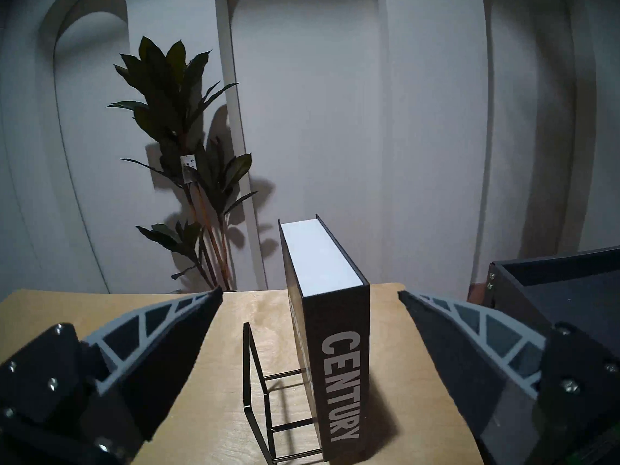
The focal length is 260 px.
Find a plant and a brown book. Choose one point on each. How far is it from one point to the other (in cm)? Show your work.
Plant: pixel (168, 114), depth ≈ 103.5 cm
Brown book: pixel (328, 289), depth ≈ 17.2 cm
Difference in the image plane ≈ 78.3 cm
Depth difference = 103.5 − 17.2 = 86.3 cm
Total distance = √(difference in the image plane² + depth difference²) = √(78.3² + 86.3²) = 116.5 cm
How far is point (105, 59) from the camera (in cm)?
133.3
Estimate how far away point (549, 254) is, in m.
1.670
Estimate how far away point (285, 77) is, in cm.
138.1
